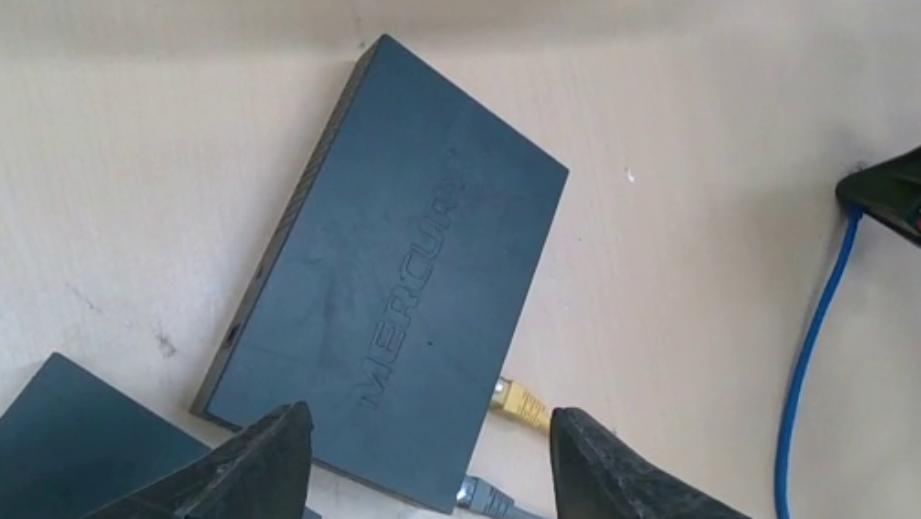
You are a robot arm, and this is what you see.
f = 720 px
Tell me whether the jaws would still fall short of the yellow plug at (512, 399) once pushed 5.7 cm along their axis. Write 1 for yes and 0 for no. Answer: 1
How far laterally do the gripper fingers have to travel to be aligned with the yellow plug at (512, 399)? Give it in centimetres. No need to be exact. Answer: Right: 3 cm
